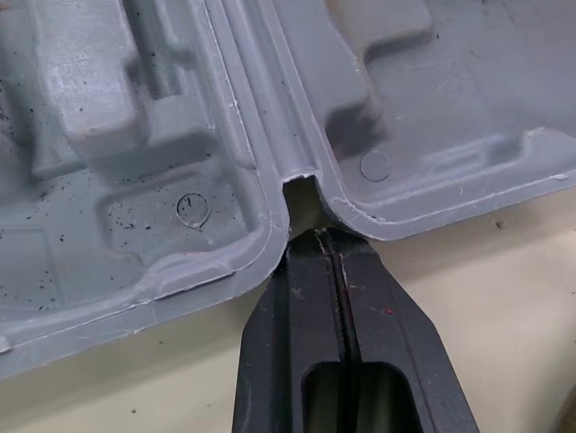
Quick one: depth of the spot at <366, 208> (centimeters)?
8.8 centimeters
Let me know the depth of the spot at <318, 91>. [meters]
0.089 meters
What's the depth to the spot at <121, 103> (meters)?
0.083 meters
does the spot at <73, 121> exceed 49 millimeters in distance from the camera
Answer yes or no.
Yes
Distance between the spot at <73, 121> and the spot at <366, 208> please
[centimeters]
6.3 centimeters
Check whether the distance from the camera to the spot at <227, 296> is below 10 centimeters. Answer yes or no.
Yes
